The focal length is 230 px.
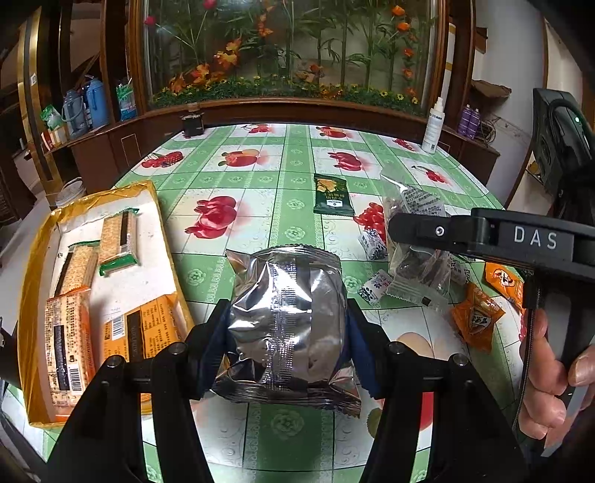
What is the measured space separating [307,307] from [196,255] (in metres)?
0.172

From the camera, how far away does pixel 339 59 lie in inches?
37.84

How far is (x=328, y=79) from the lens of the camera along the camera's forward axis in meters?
1.041

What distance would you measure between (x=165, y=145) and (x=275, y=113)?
0.830m

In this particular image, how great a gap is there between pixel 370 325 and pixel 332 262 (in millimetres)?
40

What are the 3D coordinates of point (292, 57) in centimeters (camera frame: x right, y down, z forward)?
(3.6, -102.9, 95.5)

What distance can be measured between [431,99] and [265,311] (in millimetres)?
1588

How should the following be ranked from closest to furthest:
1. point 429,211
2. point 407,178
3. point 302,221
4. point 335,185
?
point 429,211 → point 302,221 → point 335,185 → point 407,178

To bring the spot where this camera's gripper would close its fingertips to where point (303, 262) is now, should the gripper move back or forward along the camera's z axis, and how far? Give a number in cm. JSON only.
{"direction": "back", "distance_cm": 1.8}

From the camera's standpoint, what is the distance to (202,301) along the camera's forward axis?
19.4 cm

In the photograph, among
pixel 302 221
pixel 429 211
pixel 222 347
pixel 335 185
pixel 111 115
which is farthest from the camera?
pixel 111 115

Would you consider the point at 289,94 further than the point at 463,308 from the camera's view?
Yes

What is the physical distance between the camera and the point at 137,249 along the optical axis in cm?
23.0

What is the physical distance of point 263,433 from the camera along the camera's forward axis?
0.382 ft

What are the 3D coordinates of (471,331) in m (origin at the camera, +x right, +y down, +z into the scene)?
(0.179, 0.085, 0.156)

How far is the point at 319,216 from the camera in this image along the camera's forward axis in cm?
28.5

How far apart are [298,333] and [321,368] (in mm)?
19

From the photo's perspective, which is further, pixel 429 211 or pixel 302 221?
pixel 302 221

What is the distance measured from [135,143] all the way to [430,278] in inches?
61.95

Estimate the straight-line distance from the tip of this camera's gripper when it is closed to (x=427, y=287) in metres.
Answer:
0.098

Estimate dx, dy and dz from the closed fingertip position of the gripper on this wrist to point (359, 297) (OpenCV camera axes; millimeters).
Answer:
(68, 15, 71)

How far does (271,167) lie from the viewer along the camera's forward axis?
1.261 ft

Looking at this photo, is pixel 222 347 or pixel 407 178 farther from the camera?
pixel 407 178

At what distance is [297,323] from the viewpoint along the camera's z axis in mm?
95

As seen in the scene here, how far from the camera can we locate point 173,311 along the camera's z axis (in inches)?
6.48

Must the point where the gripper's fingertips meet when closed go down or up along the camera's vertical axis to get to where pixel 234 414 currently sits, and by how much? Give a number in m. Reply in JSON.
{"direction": "down", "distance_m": 0.085}

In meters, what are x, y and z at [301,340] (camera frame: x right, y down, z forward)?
(0.006, 0.041, 0.091)
